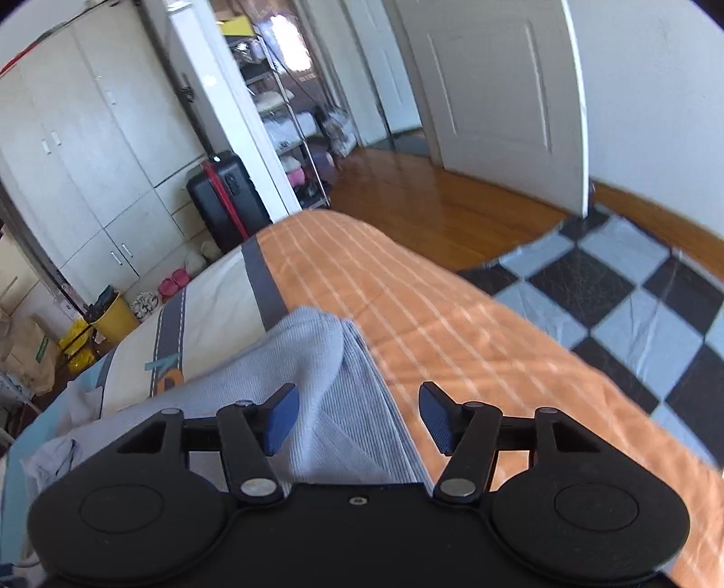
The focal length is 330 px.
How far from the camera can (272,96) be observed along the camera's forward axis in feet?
4.08

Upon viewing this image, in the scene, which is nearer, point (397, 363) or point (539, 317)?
point (397, 363)

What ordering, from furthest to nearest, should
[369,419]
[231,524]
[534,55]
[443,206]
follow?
[443,206], [534,55], [369,419], [231,524]

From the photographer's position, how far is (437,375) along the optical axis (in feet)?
0.88

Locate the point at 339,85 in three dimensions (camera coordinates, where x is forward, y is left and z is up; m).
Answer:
(2.038, 0.130, 1.665)

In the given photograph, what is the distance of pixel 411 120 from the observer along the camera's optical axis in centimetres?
225.8

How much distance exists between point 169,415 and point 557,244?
3.723 ft

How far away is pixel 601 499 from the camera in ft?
0.15

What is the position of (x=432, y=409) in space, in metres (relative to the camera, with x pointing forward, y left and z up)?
(0.113, -0.026, -0.033)

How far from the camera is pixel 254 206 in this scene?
1075 millimetres

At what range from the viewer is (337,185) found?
1925 mm

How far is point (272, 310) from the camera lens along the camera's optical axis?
39.4 centimetres

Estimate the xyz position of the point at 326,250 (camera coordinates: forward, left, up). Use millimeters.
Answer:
(453, 42, 88)

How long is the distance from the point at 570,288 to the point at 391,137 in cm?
198.5

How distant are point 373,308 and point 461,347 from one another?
0.10m

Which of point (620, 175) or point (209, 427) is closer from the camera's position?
point (209, 427)

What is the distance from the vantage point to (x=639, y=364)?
573mm

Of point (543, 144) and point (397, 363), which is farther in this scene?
point (543, 144)

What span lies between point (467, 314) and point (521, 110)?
108.7 centimetres

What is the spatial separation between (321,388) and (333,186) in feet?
6.09

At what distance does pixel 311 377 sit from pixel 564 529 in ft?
0.81

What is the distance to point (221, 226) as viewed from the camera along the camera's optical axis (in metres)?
1.04

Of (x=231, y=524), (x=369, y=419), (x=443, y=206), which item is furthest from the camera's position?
(x=443, y=206)
